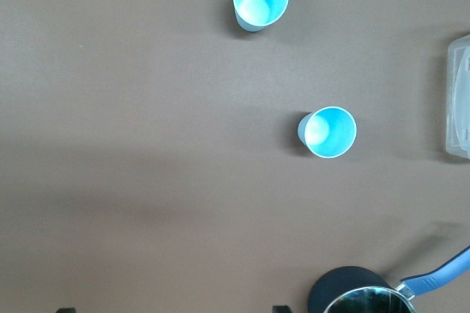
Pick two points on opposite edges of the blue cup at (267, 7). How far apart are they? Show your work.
Real size ≈ 7.8 cm
Opposite edges: (234, 7), (286, 7)
Size in pixels = 286 − 234 = 52 px
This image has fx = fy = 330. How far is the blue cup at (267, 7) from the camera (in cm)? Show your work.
Distance from the camera = focal length × real size / size in pixels = 330 × 7.8 / 52 = 49.5 cm
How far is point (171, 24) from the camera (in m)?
0.540
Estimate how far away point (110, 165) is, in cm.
59.8
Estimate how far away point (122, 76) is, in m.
0.562
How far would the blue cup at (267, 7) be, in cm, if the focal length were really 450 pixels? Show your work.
Distance from the camera = focal length × real size / size in pixels = 450 × 7.8 / 52 = 67.5 cm
